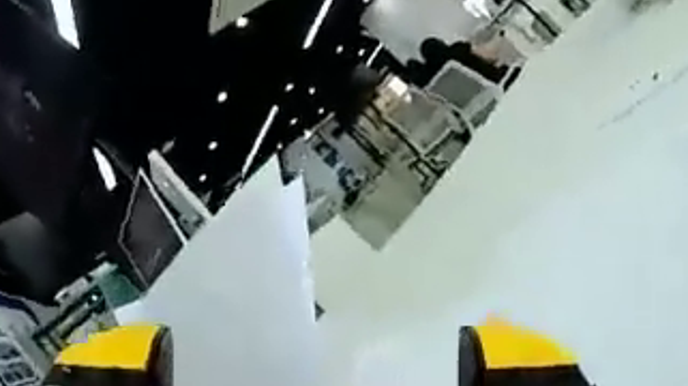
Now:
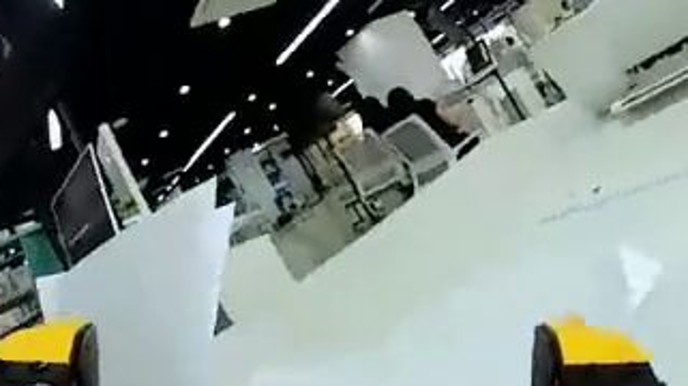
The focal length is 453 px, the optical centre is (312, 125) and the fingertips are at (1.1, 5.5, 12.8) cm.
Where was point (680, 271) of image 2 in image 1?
out of view
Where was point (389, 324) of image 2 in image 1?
[481, 269]
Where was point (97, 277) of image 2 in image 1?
[172, 292]
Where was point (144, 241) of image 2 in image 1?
[214, 242]
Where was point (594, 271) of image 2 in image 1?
[676, 155]
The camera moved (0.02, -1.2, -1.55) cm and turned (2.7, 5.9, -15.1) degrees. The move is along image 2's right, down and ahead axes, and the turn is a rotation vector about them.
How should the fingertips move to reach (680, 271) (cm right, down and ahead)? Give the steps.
Same point in image 1: out of view, so can't triangulate
Depth ≈ 17.1 cm
Right of the camera ≈ 19.5 cm
Down from the camera ≈ 7.7 cm
Offset = (right, down, depth) − fingertips = (19.5, 7.7, 17.1) − (1.1, 5.5, 12.8) = (18.4, 2.2, 4.3) cm
Between the fingers? no
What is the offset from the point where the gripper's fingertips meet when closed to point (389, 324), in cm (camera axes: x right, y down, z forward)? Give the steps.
Same point in image 1: (481, 269)
Lens distortion: too large to triangulate
Depth ≈ 35.9 cm
Right of the camera ≈ 6.5 cm
Down from the camera ≈ 17.1 cm
Offset = (right, down, depth) − fingertips = (6.5, 17.1, 35.9) − (1.1, 5.5, 12.8) = (5.4, 11.6, 23.1) cm
Between the fingers? no
